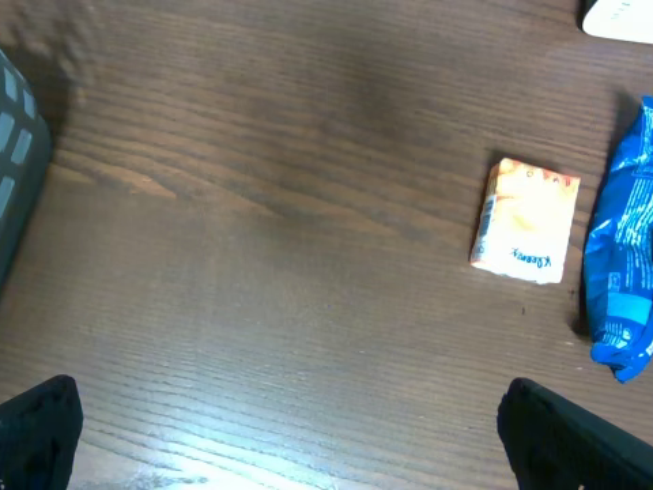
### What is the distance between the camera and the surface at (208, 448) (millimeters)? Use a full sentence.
The estimated depth of the surface at (208, 448) from the camera is 294 millimeters.

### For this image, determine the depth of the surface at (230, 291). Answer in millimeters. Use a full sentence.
In camera coordinates, the surface at (230, 291) has a depth of 310 millimeters.

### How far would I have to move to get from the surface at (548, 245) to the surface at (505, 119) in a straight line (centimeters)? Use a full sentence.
A straight line from the surface at (548, 245) to the surface at (505, 119) would be 10.6 centimeters long.

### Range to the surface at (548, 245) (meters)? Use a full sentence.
The camera is separated from the surface at (548, 245) by 0.306 meters.

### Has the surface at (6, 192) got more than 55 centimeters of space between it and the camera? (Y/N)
N

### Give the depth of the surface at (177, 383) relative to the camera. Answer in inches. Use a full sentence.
From the lens, the surface at (177, 383) is about 11.7 inches away.

